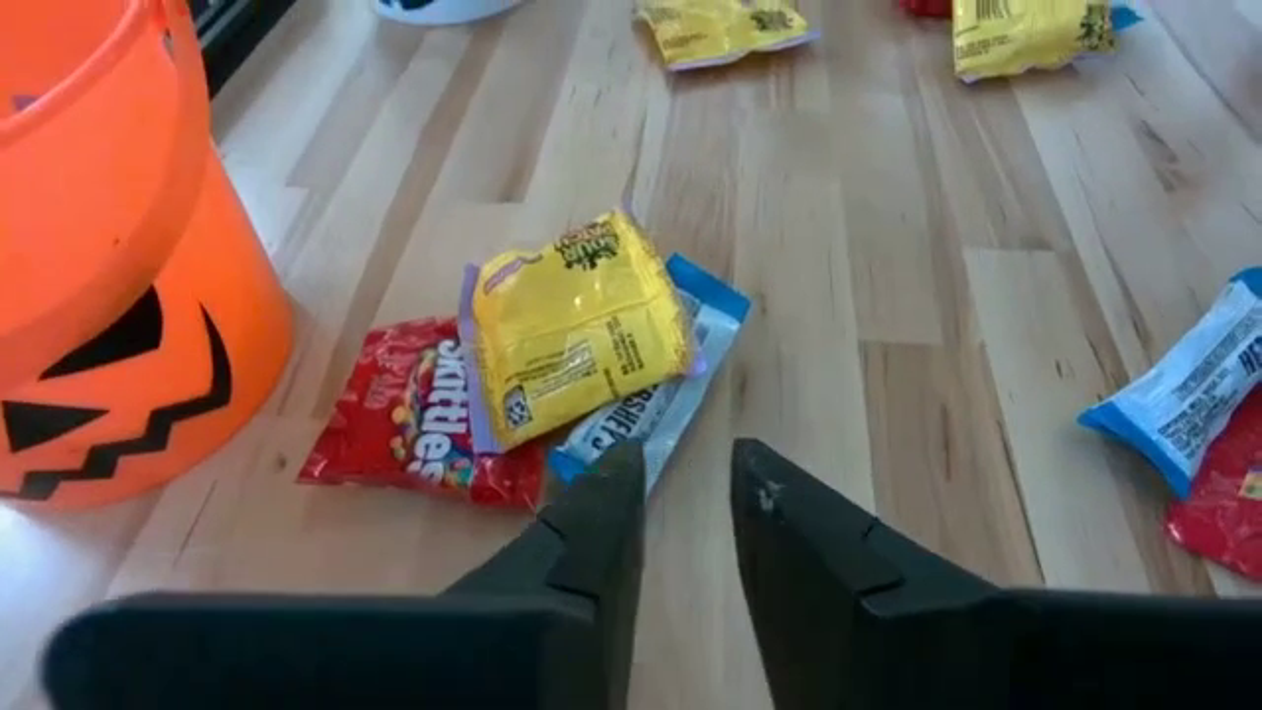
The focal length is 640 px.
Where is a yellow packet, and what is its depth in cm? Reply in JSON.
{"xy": [582, 328], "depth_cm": 20.4}
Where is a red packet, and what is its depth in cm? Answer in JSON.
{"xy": [403, 403], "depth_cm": 20.3}
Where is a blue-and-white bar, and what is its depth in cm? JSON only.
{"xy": [661, 385], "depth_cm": 19.3}
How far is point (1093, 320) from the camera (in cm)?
22.5
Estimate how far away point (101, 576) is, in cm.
18.7
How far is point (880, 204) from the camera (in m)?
0.265
